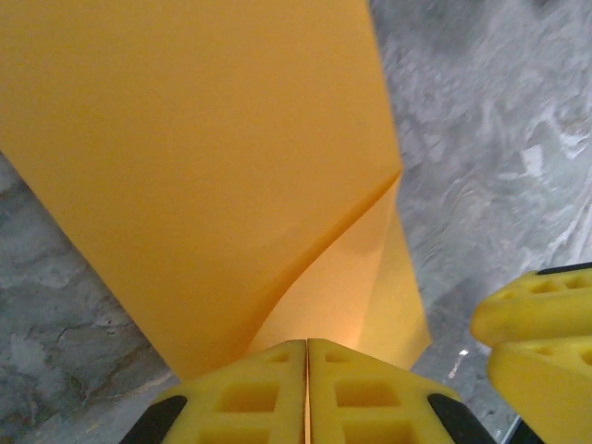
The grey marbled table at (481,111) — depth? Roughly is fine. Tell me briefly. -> About 0.17 m.
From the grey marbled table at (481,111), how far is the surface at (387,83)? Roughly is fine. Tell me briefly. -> I'd say 0.07 m.
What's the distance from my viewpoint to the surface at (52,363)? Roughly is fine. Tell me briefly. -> About 0.08 m.
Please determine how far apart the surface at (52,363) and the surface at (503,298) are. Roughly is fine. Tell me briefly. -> ~0.15 m
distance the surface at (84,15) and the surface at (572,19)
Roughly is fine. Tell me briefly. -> 0.27 m
